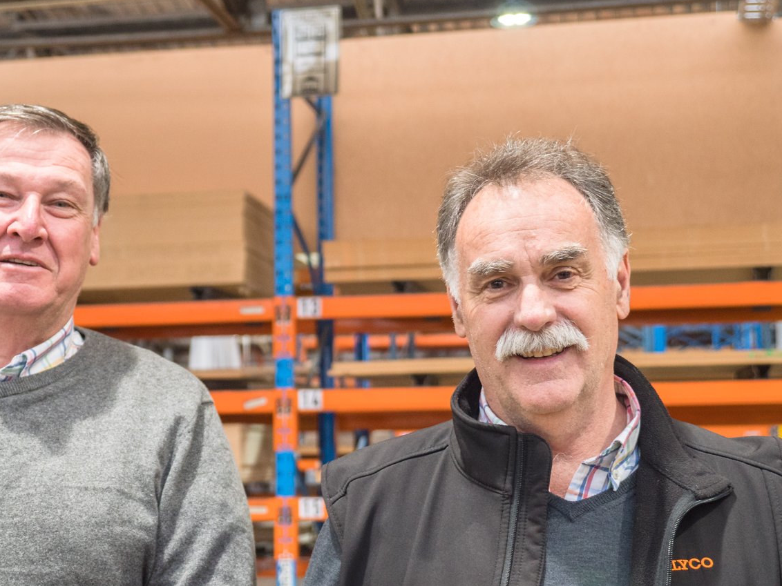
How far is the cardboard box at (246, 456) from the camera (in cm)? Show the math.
Opposite edges: (248, 423), (248, 483)
Real size ≈ 28.5 cm
Size in pixels = 483 - 423 = 60 px
Focal length ≈ 980 px
Depth = focal length · real size / size in pixels = 980 · 28.5 / 60 = 465.5 cm
